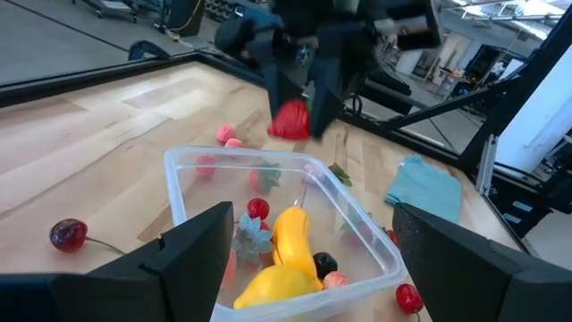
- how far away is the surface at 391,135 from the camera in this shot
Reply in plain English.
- It's about 27.1 in away.
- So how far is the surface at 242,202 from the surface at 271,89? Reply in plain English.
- Approximately 5.8 in.
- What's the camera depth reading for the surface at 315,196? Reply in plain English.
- Close to 12.9 in.
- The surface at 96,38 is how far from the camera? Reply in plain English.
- Around 107.3 in.
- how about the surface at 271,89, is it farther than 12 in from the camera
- no
